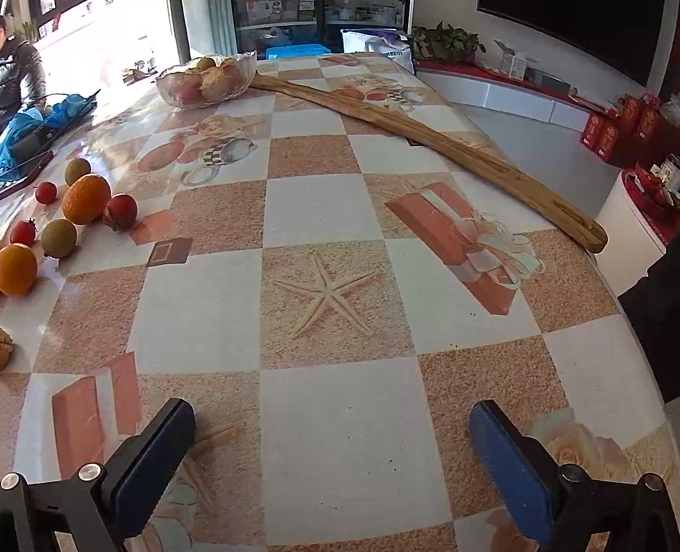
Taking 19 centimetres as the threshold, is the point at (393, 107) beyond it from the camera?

Yes.

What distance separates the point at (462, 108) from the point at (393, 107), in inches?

A straight line from the point at (462, 108) to the point at (393, 107) would be 72.6 inches long.

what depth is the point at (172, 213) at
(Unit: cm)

Seen from the camera, the point at (172, 213) lies at a depth of 18.5 centimetres.

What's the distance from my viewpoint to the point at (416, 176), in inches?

The point at (416, 176) has a depth from the camera of 8.4 inches.

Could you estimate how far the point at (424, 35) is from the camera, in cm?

The distance from the camera to the point at (424, 35) is 157.5 centimetres.

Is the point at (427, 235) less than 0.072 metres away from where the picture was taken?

No.

